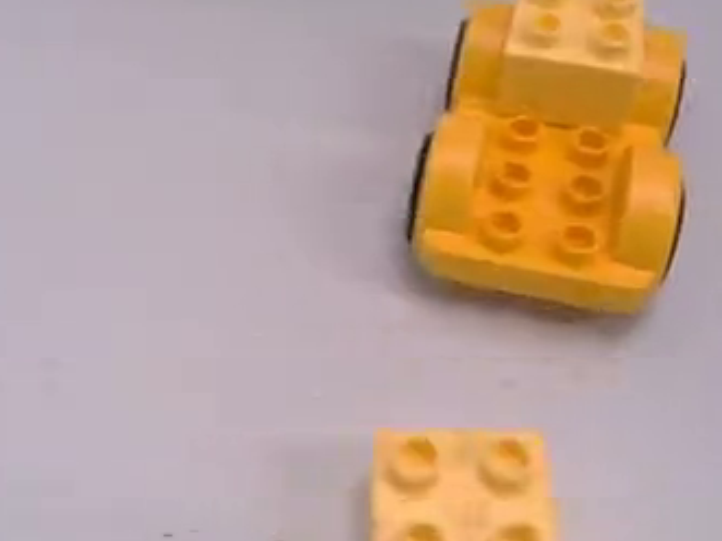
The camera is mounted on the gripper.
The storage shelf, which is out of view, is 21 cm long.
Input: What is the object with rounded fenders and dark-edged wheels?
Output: It is a toy vehicle base with studs for attaching building blocks.
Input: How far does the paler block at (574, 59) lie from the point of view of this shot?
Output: 0.201 m
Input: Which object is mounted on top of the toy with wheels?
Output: A studded block
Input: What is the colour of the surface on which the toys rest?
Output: Pale greyish purple
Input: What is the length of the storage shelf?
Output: The storage shelf is 21 cm long.
